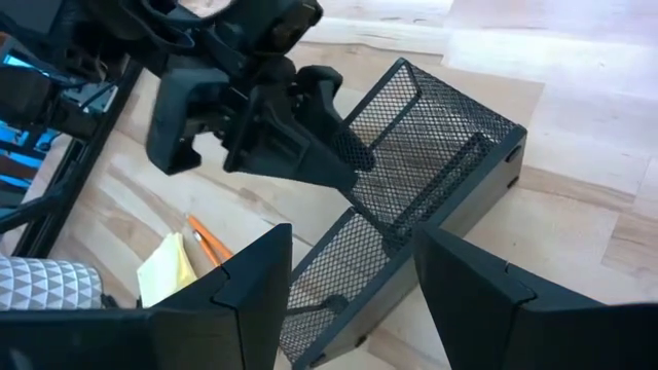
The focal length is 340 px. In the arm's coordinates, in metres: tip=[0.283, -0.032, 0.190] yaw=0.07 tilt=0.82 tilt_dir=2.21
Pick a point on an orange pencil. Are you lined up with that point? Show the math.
Orange pencil: at (195, 222)
Going straight down, the gripper lands at: (461, 268)
Offset right in the picture ≈ -0.315 m
Offset up in the picture ≈ 0.062 m
Picture right, in the arm's axes = (cos(yaw), sin(yaw)) = (cos(0.07), sin(0.07)) = (0.998, 0.070)
Picture up, in the arm's axes = (-sin(yaw), cos(yaw)) = (-0.070, 0.998)
Move = offset right * picture right + offset up * picture up = -0.315 * (0.998, 0.070) + 0.062 * (-0.070, 0.998) = (-0.319, 0.040) m
Target = tip + move = (0.283, -0.032) + (-0.319, 0.040) = (-0.036, 0.008) m
Length of the move = sqrt((-0.319)^2 + 0.040^2) = 0.321 m
Lined up (within 0.02 m)? 0.321 >= 0.02, so no
